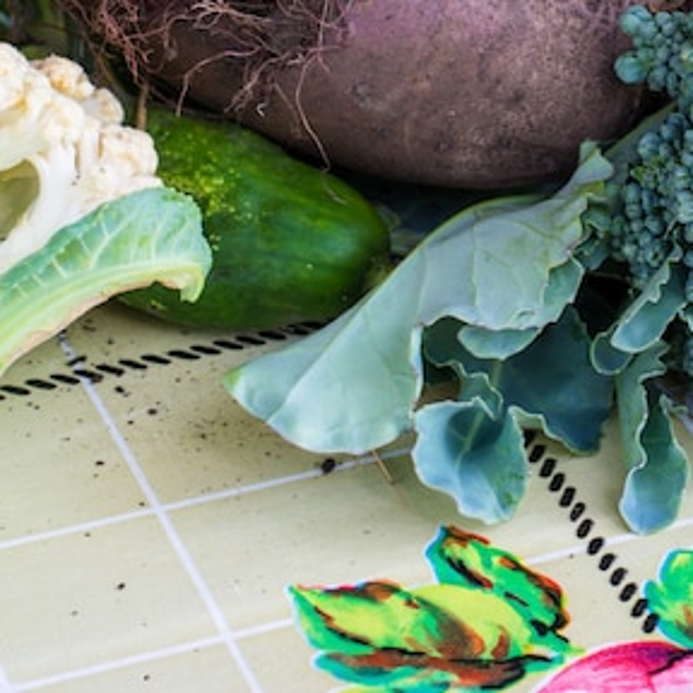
Q1. How wide must the gripper open to fit around the cucumber seen at (263, 229)? In inches, please. No need to be exact. Digits only.
A1. 2

Q2. What's the depth to the cucumber seen at (263, 229)? In inches, please. No need to be exact. Digits only.
A2. 26

Q3. What distance is the broccoli leaf seen at (415, 297) from the camera at? In inches, please. No need to be exact. Digits only.
A3. 25

